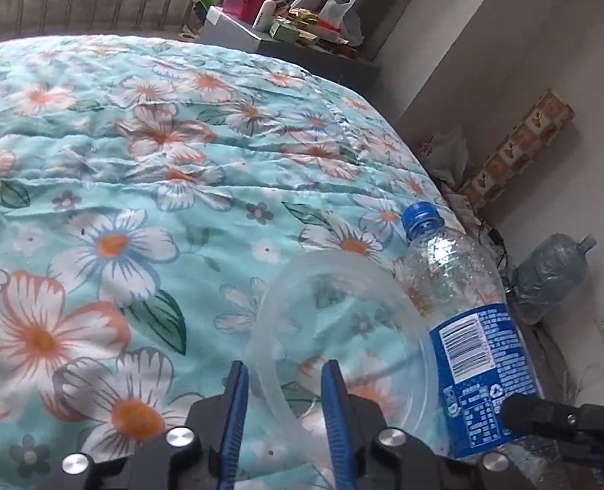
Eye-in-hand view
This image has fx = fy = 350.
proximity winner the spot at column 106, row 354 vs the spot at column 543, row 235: spot at column 106, row 354
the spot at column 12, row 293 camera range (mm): 117
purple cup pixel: Not in view
